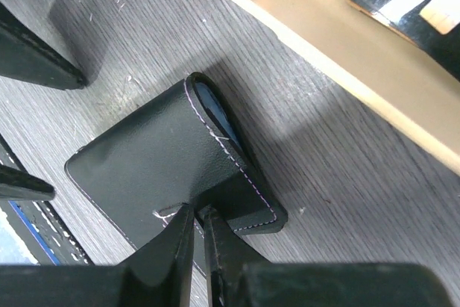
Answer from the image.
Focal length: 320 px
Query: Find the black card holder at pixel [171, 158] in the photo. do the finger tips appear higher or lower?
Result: Lower.
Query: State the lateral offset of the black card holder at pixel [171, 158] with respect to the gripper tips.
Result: 1.1 cm to the left.
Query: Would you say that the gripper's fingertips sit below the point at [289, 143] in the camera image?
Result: Yes.
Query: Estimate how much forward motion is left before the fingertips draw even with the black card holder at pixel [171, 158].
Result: 1.3 cm.
